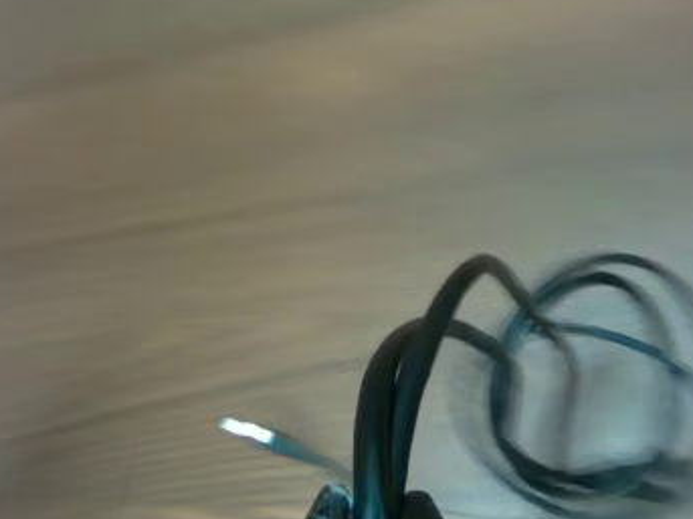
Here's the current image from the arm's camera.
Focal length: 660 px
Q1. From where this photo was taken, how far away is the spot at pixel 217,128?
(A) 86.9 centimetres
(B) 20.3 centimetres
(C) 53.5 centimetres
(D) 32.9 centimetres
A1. (C) 53.5 centimetres

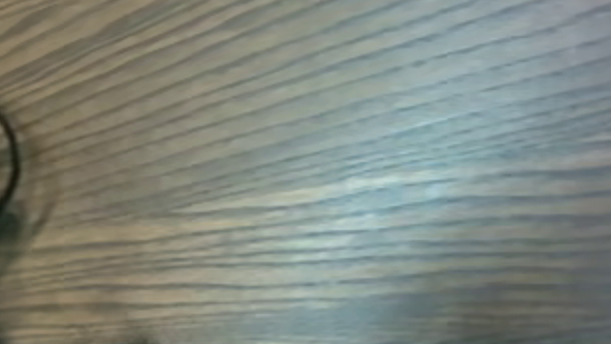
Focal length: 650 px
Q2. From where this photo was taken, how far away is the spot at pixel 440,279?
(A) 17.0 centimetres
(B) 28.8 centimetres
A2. (B) 28.8 centimetres

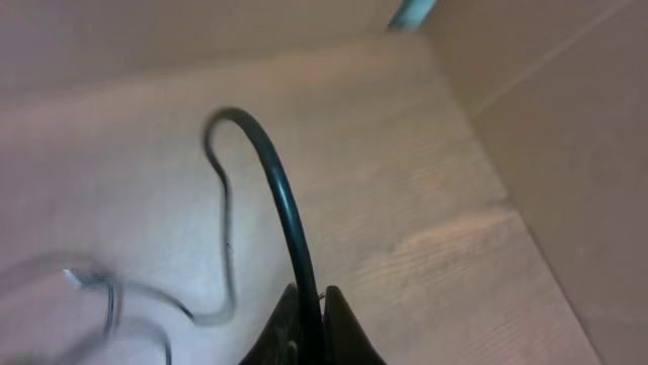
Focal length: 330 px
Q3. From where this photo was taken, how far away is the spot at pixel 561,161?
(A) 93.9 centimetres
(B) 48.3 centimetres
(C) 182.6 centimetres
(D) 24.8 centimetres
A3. (B) 48.3 centimetres

